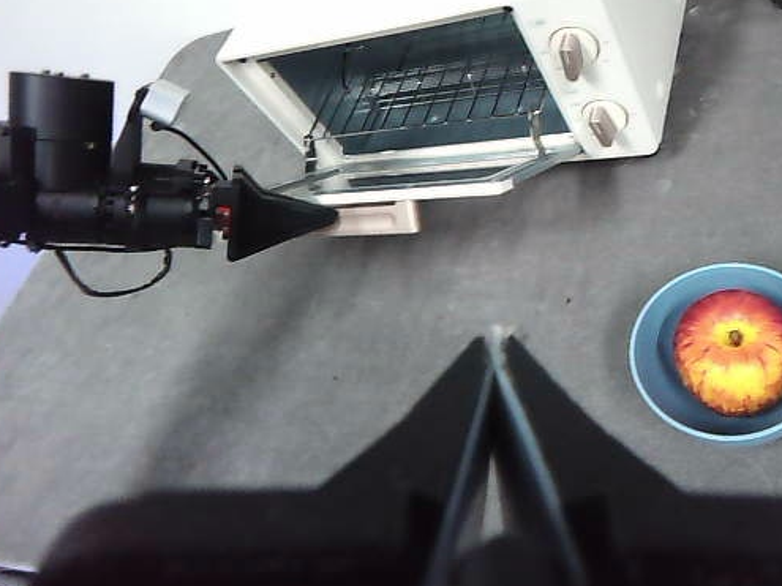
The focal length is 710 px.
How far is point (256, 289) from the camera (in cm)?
73.8
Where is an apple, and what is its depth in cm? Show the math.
Position in the image: (735, 340)
Edges: (736, 289), (736, 414)
Apparent size = 414 - 289 = 125 px
Actual size ~ 7.7 cm
Depth = focal length * actual size / apparent size = 710 * 7.7 / 125 = 43.7 cm
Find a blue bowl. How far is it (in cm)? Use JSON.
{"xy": [651, 343], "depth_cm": 48.3}
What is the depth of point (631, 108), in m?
0.55
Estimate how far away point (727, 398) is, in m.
0.44
